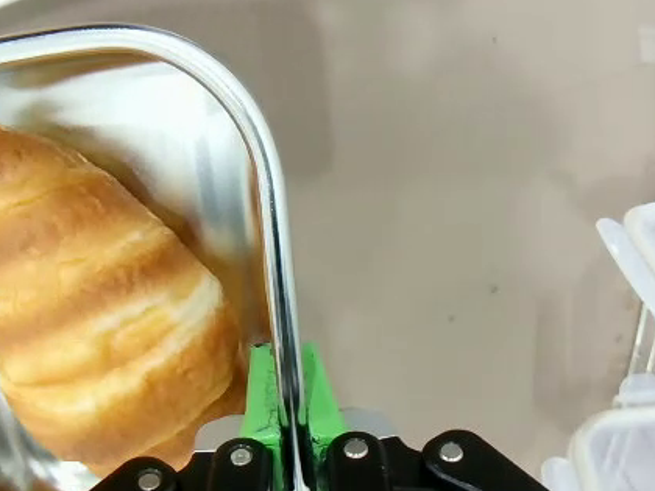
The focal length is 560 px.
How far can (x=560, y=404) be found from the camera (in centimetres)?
30.4

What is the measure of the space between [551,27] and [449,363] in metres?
0.181

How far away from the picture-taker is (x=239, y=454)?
4.06 inches

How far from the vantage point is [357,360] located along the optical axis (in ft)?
0.991

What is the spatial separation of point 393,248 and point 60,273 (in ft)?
0.553

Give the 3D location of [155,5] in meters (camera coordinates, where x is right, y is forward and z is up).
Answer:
(-0.082, 0.249, 0.116)

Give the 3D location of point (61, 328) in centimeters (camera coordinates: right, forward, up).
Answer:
(-7.9, 15.6, -2.4)

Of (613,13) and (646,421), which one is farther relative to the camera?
(646,421)

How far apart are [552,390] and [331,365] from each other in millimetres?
128

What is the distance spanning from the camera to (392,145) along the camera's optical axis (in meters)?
0.265

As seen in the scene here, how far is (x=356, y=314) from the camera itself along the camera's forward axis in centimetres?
29.4

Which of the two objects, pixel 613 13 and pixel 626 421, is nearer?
pixel 613 13

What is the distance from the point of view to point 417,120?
26.1cm

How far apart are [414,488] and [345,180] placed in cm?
18.9

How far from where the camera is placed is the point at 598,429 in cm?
26.5

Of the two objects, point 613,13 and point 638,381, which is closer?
point 613,13

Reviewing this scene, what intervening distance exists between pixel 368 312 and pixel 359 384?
0.044 metres

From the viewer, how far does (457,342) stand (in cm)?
29.5

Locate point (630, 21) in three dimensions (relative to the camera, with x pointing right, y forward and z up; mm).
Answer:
(148, 236, 110)

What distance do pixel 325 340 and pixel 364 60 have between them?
145 millimetres

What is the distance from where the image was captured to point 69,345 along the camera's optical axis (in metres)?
0.156
